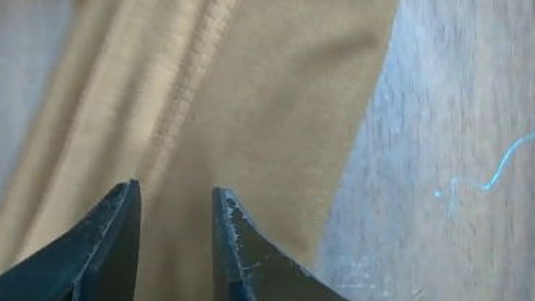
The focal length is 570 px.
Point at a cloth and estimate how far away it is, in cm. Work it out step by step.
Pixel: (223, 52)
Opposite edges: (53, 78), (339, 171)
Apparent span = sqrt((339 - 53)**2 + (171 - 78)**2) = 301 px
Physical span ~ 9.3 cm
Depth = focal length * physical span / apparent span = 570 * 9.3 / 301 = 17.6 cm
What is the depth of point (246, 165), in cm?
16.3
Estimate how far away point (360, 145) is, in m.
0.178
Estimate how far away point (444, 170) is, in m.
0.178
